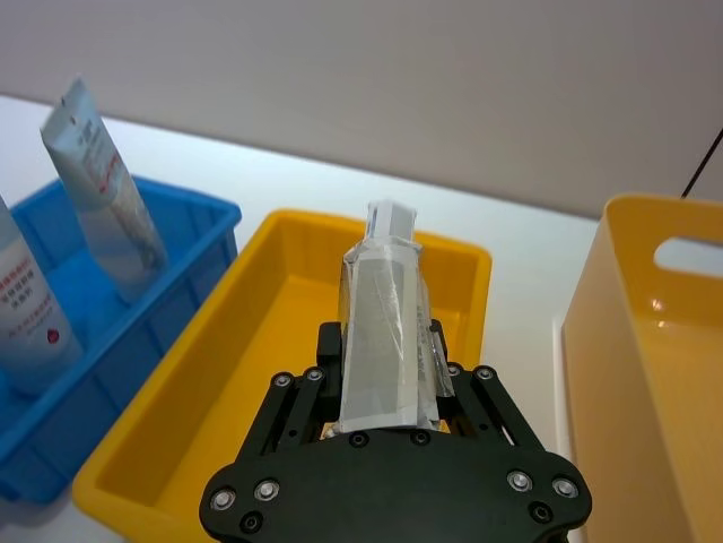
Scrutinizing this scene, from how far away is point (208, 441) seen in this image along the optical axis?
291 millimetres

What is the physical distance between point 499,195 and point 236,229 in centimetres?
30.1

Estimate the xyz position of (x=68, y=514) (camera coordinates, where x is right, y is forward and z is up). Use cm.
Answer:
(-17.4, 25.9, -14.3)

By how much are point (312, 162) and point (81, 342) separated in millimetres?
323

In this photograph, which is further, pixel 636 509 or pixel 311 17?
pixel 311 17

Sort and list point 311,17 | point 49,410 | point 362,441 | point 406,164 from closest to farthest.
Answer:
point 362,441 → point 49,410 → point 311,17 → point 406,164

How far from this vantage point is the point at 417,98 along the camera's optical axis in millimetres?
474

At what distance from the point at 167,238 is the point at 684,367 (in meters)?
0.447

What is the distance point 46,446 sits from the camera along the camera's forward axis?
0.803ft

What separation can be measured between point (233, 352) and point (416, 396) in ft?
0.731

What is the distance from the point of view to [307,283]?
0.396 m

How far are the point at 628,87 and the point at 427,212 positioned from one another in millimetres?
219

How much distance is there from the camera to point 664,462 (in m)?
0.177

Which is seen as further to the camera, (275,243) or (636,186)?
(636,186)

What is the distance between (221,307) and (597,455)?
24.7 cm

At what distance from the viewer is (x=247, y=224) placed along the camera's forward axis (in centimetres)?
46.7

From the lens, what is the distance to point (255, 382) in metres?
0.323

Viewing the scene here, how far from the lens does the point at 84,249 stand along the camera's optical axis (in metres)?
0.418

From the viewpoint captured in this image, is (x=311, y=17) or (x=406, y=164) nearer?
(x=311, y=17)

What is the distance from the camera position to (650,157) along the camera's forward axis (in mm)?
439

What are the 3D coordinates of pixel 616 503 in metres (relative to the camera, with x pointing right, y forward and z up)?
(0.126, 0.219, -0.116)

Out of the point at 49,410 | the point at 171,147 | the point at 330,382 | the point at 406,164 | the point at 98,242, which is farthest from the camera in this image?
the point at 171,147

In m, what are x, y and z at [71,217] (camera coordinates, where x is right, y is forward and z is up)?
(-0.266, 0.401, 0.048)
